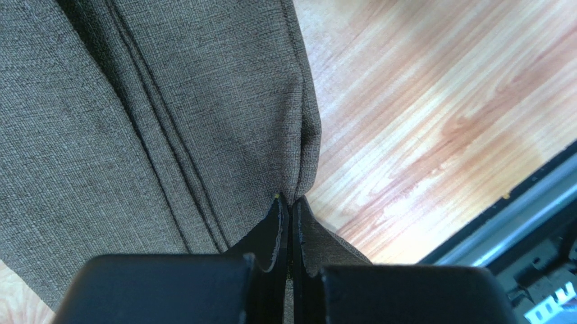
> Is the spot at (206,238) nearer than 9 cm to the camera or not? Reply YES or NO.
NO
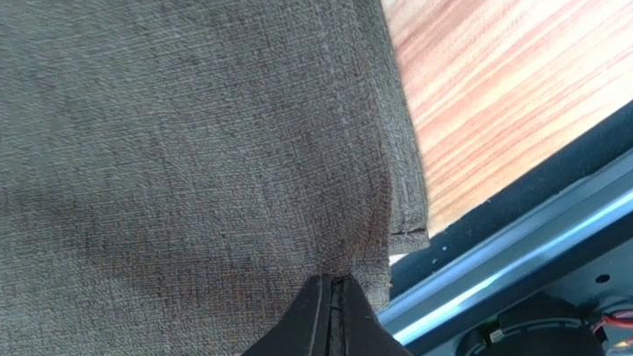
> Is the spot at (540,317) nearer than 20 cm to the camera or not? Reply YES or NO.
NO
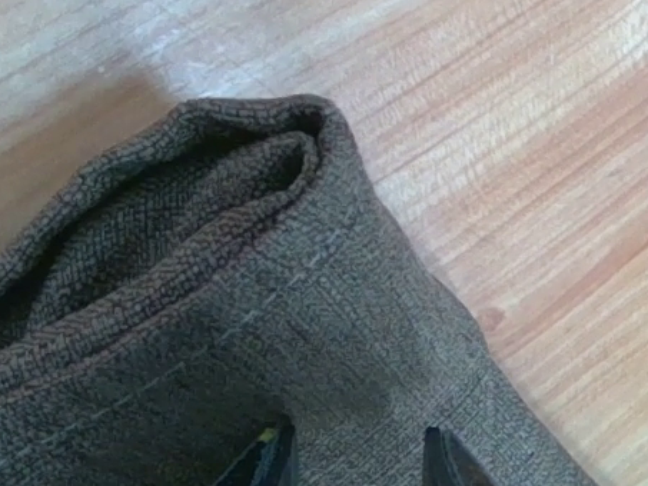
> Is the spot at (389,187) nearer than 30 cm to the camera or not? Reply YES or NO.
YES
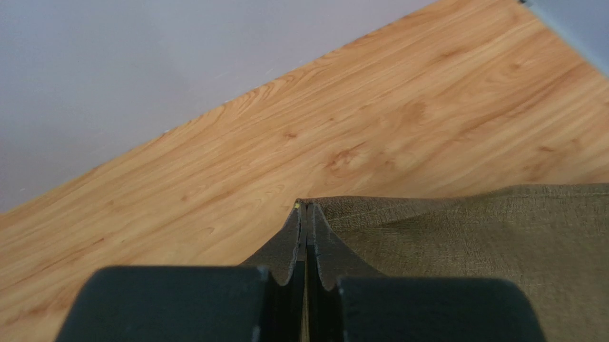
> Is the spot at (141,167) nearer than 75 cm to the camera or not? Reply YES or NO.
YES
